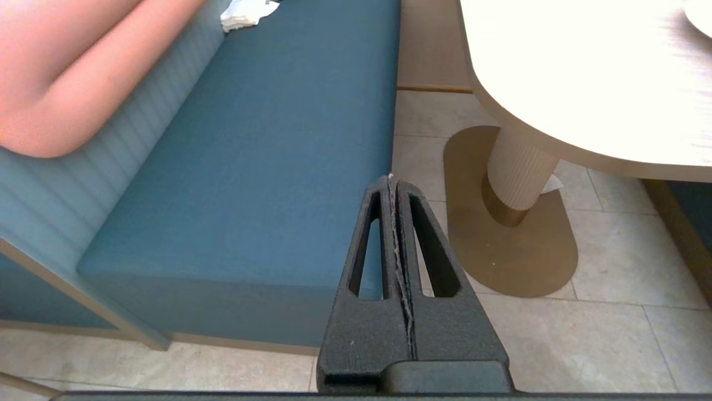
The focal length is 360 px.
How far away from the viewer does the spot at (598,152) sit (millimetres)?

approx. 320 mm

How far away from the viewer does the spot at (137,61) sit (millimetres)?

approx. 588 mm

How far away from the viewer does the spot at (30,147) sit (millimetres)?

approx. 459 mm

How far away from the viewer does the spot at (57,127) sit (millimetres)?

approx. 477 mm

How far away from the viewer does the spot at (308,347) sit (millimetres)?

approx. 812 mm

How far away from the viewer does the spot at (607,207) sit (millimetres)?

approx. 1214 mm

